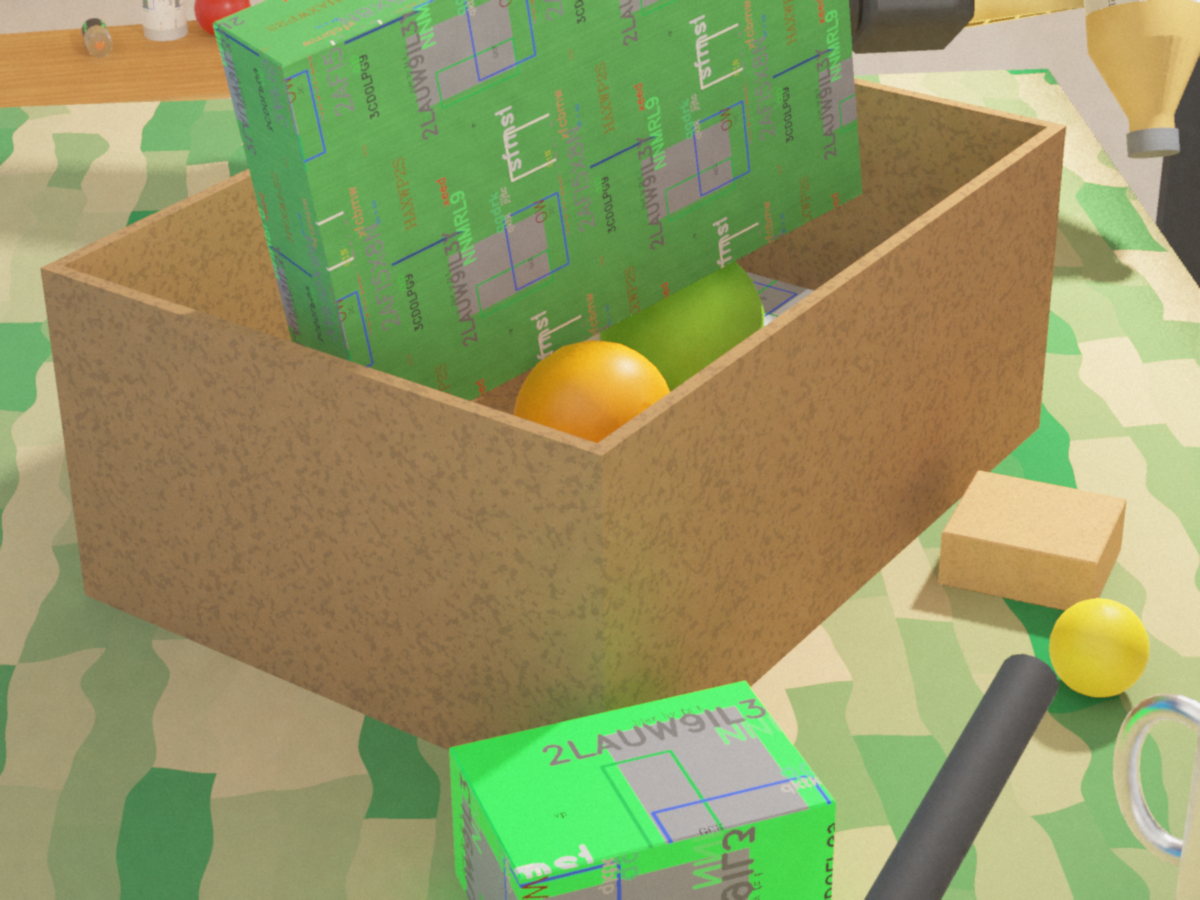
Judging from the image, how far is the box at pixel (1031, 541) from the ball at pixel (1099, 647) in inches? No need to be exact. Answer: 4 inches
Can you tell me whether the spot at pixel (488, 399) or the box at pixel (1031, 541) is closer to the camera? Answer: the box at pixel (1031, 541)
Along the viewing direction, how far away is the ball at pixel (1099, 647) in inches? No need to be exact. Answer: 40 inches
